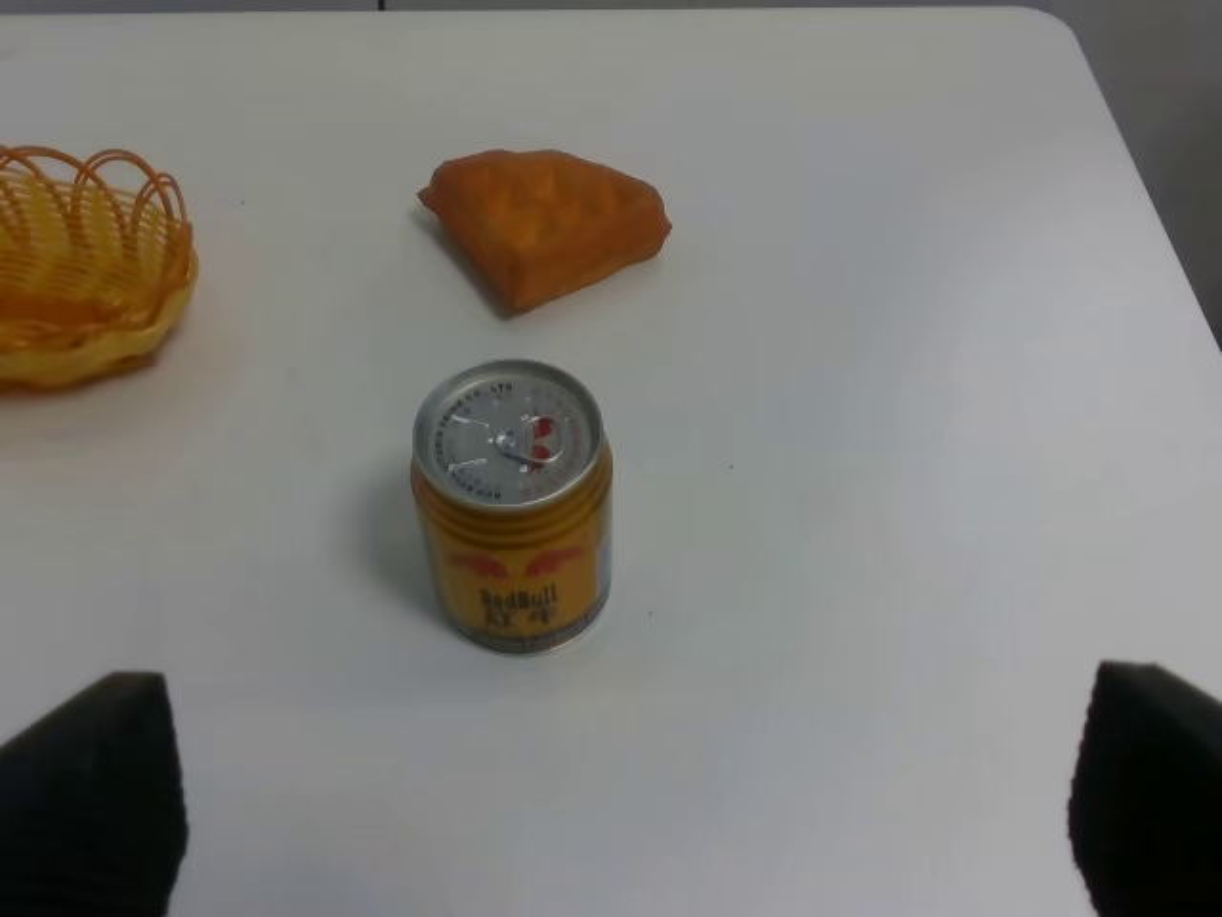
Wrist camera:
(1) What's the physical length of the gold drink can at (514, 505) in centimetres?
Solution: Approx. 10.3 cm.
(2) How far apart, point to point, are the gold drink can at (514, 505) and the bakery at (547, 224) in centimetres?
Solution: Approx. 19.0 cm.
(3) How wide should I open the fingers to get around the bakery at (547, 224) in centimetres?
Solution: Approx. 8.5 cm.
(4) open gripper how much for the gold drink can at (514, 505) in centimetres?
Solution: Approx. 6.1 cm.
